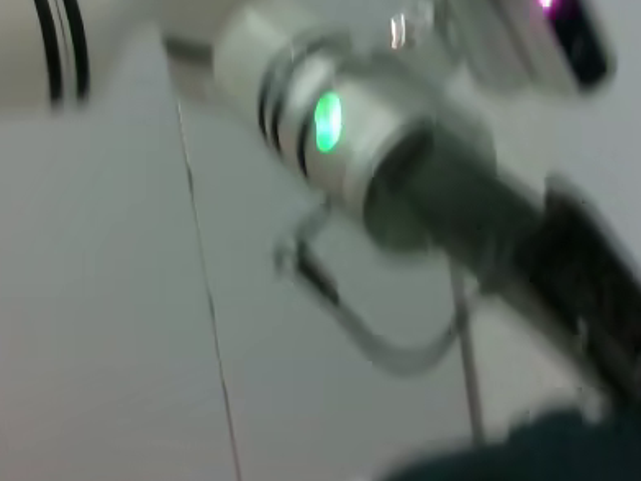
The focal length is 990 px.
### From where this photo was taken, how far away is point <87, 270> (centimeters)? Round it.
about 141cm

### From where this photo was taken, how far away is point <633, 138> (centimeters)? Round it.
about 82cm

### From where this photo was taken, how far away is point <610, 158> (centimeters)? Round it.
about 86cm

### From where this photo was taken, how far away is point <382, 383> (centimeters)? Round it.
about 148cm

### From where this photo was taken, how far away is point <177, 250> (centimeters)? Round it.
about 141cm

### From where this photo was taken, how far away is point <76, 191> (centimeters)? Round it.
about 138cm

